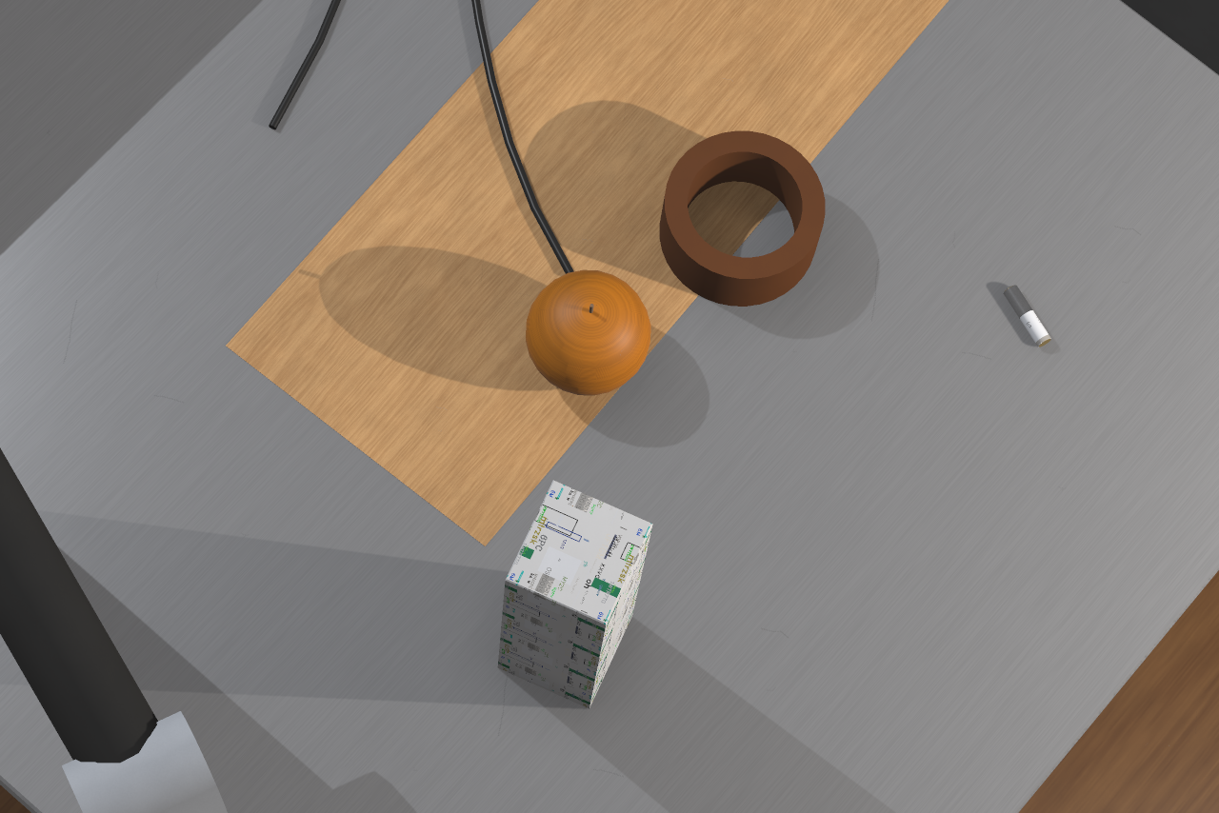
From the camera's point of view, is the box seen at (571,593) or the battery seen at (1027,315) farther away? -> The battery
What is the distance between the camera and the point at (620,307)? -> 7 ft
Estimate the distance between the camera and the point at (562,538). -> 6 ft
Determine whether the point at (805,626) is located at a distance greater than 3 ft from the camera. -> Yep
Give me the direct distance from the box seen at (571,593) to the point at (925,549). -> 1 ft
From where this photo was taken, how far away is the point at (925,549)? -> 7 ft
